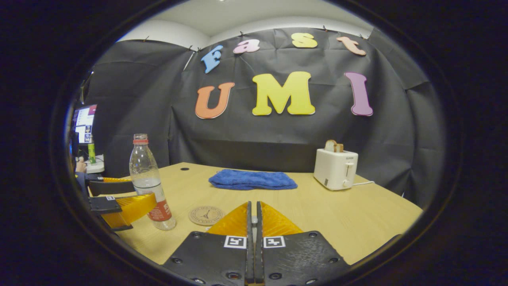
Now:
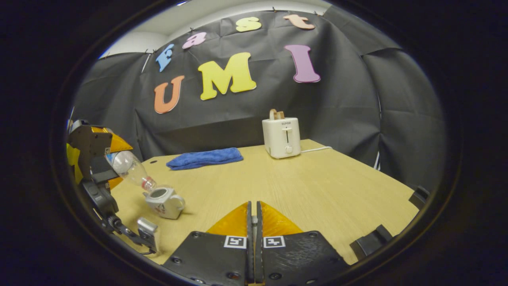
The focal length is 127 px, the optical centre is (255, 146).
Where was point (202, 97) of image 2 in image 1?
[254, 112]
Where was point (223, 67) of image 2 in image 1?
[281, 84]
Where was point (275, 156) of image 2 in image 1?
[330, 188]
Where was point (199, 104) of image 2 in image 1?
[249, 118]
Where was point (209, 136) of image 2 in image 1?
[256, 154]
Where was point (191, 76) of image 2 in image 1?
[242, 85]
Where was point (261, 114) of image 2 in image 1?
[316, 142]
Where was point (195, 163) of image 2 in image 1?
[245, 184]
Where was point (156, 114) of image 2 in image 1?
[196, 118]
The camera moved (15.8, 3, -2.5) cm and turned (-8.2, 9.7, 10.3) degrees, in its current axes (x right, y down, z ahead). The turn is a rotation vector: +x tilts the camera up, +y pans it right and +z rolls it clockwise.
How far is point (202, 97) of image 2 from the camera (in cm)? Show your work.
In image 1: (254, 112)
Lens distortion: too large to triangulate
Estimated depth ≈ 69.1 cm
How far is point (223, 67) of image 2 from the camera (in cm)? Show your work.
In image 1: (281, 84)
Lens distortion: too large to triangulate
Estimated depth ≈ 63.3 cm
